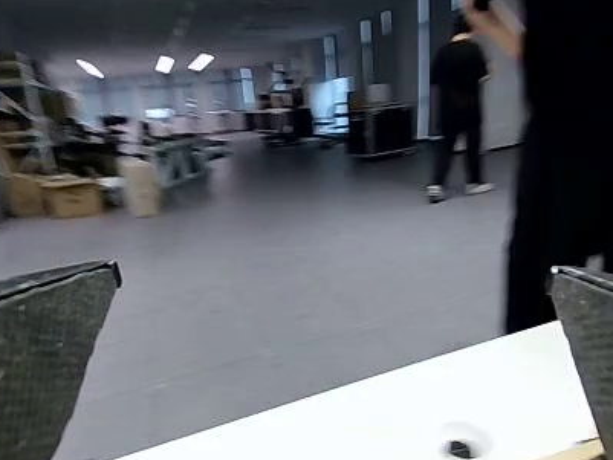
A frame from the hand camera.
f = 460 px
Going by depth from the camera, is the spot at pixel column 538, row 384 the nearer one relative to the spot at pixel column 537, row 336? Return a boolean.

True

